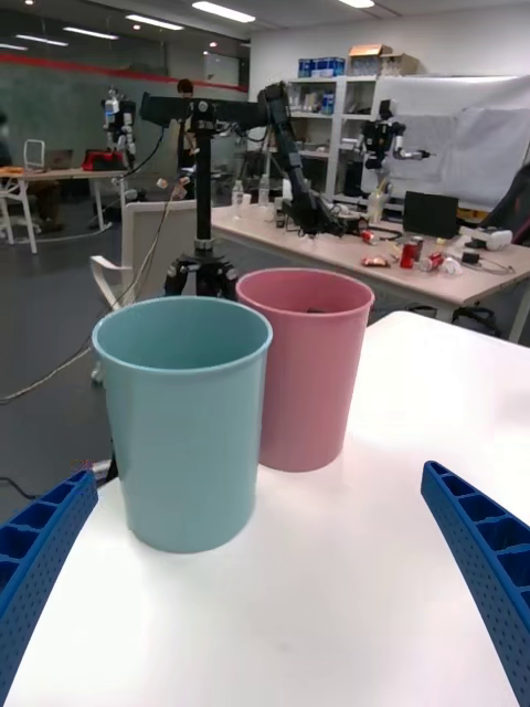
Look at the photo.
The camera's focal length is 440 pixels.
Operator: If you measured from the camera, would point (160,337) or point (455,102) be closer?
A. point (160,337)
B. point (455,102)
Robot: A
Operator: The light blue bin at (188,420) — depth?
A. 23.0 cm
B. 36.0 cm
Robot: B
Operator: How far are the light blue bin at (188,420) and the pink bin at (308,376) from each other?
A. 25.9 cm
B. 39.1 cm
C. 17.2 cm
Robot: C
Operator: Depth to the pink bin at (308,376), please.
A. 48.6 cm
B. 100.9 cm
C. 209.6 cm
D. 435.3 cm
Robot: A
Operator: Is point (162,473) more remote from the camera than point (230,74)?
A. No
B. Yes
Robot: A
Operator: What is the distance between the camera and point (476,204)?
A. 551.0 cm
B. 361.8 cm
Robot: A
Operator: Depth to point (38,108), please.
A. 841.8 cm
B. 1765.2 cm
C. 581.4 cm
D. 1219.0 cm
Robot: C
